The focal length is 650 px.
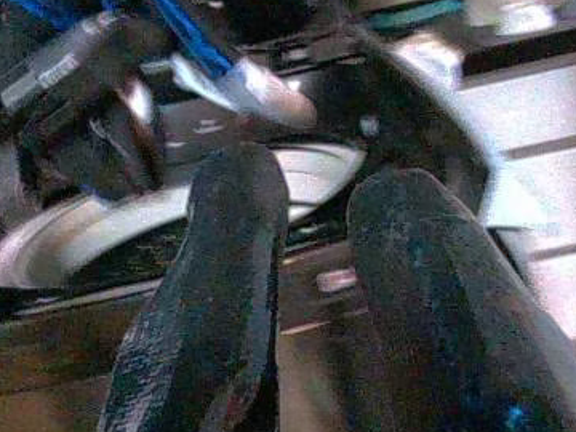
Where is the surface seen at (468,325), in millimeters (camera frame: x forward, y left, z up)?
(67, -18, -11)

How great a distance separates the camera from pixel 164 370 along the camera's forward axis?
2.45 inches

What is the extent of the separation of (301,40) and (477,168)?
0.32 meters

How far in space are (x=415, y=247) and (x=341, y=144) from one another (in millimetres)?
600

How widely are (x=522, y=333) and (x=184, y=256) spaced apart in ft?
0.12

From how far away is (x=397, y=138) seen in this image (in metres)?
0.60

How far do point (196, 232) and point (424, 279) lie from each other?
0.03 meters

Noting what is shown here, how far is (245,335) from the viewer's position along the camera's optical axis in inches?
2.56

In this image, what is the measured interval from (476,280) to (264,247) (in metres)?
0.02

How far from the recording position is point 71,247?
796 millimetres

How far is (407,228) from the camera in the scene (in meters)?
0.08

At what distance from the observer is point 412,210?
0.281ft

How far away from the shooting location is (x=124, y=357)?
65 millimetres

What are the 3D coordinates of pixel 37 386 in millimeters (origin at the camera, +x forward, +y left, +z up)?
(453, 171, -115)

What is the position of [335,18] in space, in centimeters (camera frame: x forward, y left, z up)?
(70.1, -5.2, 21.8)

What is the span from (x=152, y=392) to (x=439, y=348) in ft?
0.09

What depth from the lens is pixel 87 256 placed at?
81.3 cm

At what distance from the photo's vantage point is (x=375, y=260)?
0.08 meters
